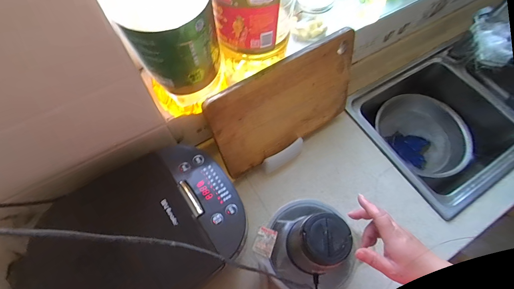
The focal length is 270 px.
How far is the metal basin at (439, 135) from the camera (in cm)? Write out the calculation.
Endpoints: (392, 97), (461, 171)
Actual span ~ 37.7 cm
Span in the image = sqrt((461 - 392)**2 + (171 - 97)**2) = 101 px
Depth = focal length * actual span / span in the image = 270 * 37.7 / 101 = 100.8 cm
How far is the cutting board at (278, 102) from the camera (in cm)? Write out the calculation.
Endpoints: (207, 124), (354, 43)
Actual span ~ 40.4 cm
Span in the image = sqrt((354 - 207)**2 + (124 - 43)**2) = 168 px
Depth = focal length * actual span / span in the image = 270 * 40.4 / 168 = 64.9 cm
